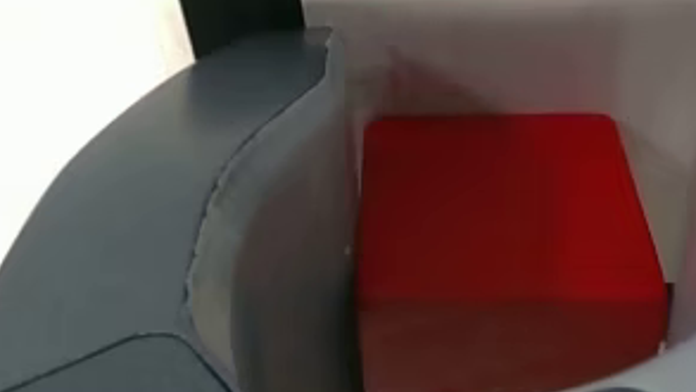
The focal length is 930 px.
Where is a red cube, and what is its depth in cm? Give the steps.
Pixel: (511, 281)
Opposite edges: (358, 261), (654, 250)
Span in pixels = √((654 - 358)² + (261 - 250)²) = 296 px
Actual span ≈ 3.9 cm
Distance from the camera = focal length × actual span / span in pixels = 930 × 3.9 / 296 = 12.3 cm
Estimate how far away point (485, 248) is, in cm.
12.4
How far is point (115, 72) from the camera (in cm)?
14.7
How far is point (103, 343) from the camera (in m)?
0.07
